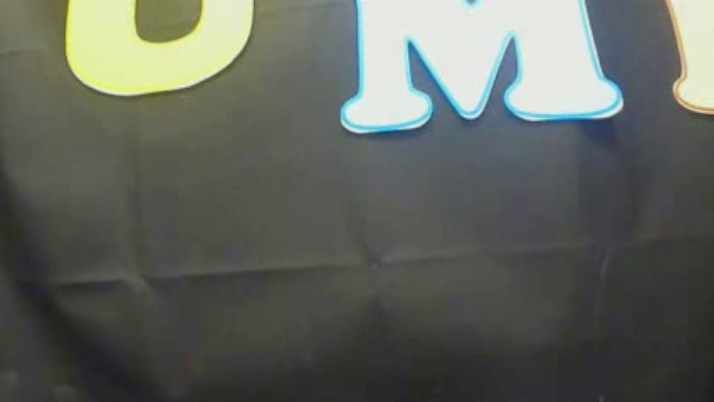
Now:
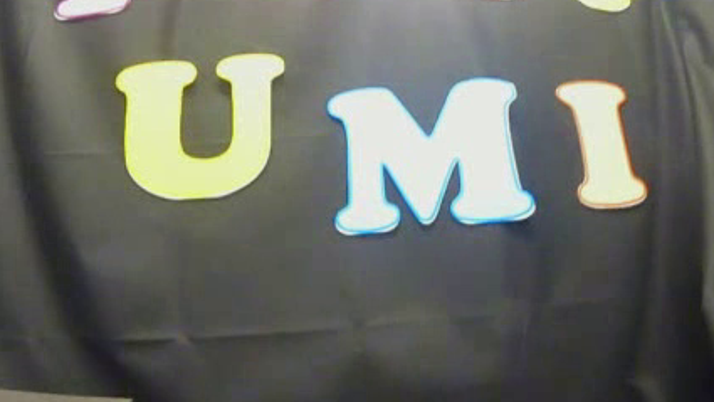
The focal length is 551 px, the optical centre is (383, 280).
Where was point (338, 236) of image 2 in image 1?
[345, 135]
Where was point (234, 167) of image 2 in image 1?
[203, 49]
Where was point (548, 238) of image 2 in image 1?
[636, 149]
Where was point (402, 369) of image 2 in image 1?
[431, 323]
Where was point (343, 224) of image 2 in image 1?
[352, 119]
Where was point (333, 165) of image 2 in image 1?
[339, 42]
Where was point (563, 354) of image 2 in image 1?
[646, 307]
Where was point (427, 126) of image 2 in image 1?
out of view
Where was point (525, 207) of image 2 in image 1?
[608, 101]
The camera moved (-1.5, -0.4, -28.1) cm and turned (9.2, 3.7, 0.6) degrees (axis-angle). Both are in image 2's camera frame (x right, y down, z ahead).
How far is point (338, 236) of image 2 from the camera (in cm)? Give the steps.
Same point in image 1: (345, 135)
Lens distortion: too large to triangulate
Estimated depth: about 98.9 cm
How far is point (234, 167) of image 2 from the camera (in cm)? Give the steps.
Same point in image 1: (203, 49)
Lens distortion: too large to triangulate
Estimated depth: about 98.7 cm
